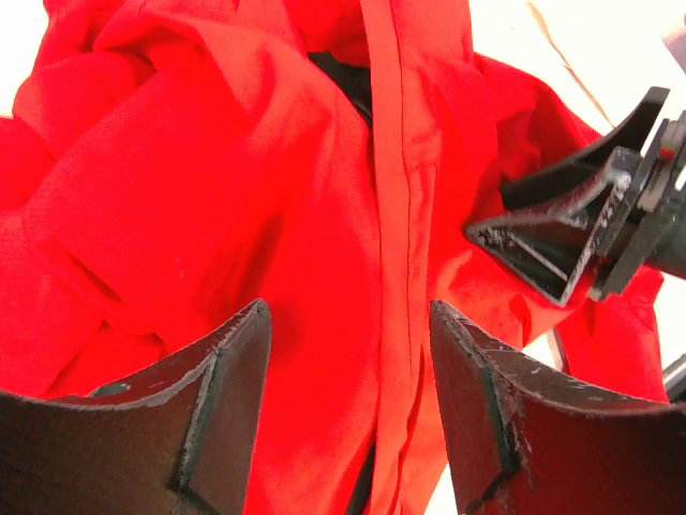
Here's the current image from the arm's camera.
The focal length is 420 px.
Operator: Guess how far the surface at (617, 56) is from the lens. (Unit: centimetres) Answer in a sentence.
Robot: The camera sees the surface at (617, 56) at a depth of 37.9 centimetres.
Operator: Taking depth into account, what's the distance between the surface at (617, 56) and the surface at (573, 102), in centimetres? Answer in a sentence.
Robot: Measured in 3D, the distance from the surface at (617, 56) to the surface at (573, 102) is 6.6 centimetres.
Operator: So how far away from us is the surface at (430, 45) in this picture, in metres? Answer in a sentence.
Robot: Along the camera's viewing axis, the surface at (430, 45) is 0.233 metres out.
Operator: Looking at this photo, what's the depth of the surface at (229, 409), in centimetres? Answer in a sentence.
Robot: Measured from the camera, the surface at (229, 409) is 9.9 centimetres away.
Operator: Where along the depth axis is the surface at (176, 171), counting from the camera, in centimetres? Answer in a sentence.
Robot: Along the camera's viewing axis, the surface at (176, 171) is 17.5 centimetres out.
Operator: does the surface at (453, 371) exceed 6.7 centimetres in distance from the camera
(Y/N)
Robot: Y.
